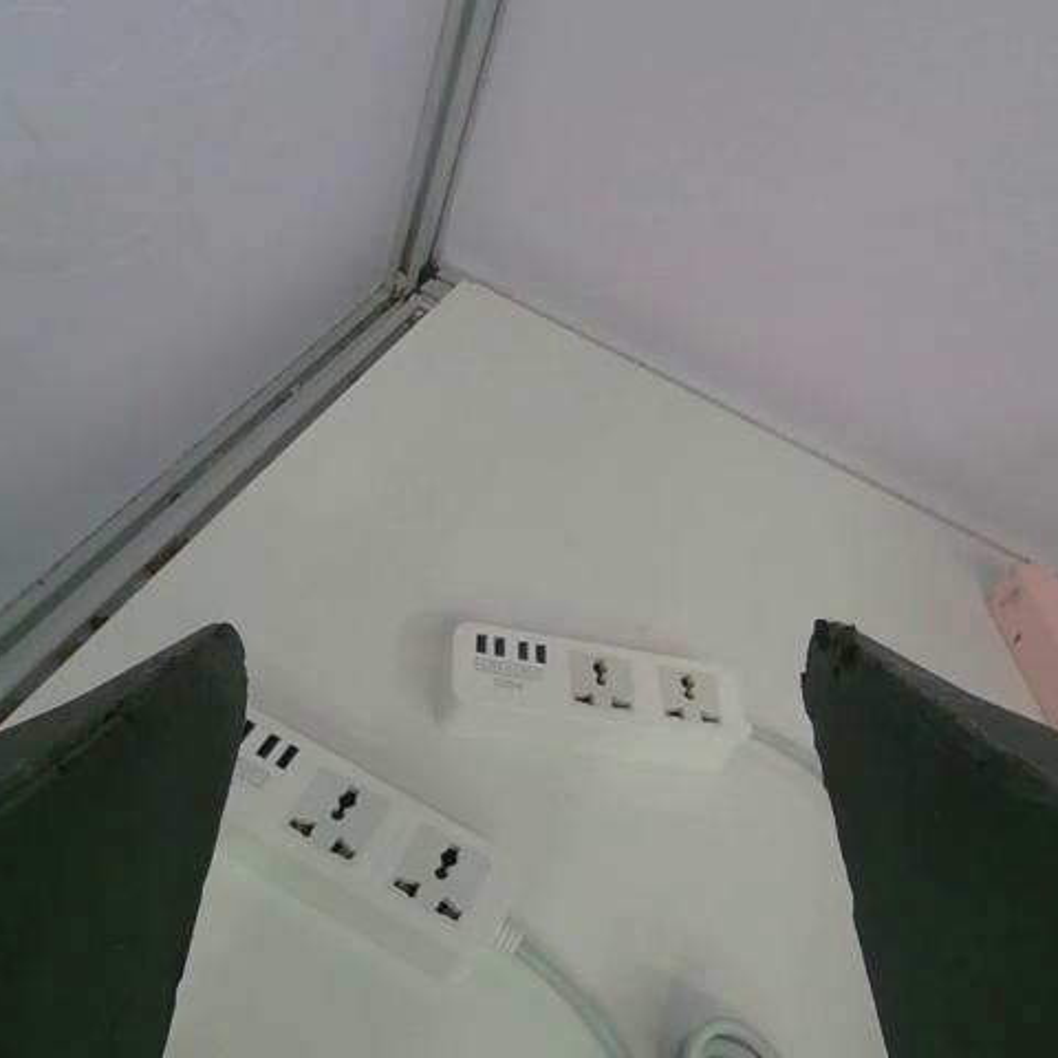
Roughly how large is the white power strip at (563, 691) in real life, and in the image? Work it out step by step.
Actual size ≈ 15.6 cm
Edges: (453, 676), (747, 718)
Apparent size = sqrt((747 - 453)^2 + (718 - 676)^2) = 297 px
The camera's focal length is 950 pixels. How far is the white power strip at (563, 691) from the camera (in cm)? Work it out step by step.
Depth = focal length * actual size / apparent size = 950 * 15.6 / 297 = 49.9 cm
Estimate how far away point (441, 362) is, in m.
0.666
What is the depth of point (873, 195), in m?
0.624
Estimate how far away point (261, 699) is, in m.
0.448
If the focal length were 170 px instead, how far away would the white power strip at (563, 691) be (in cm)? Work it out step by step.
Depth = focal length * actual size / apparent size = 170 * 15.6 / 297 = 8.9 cm
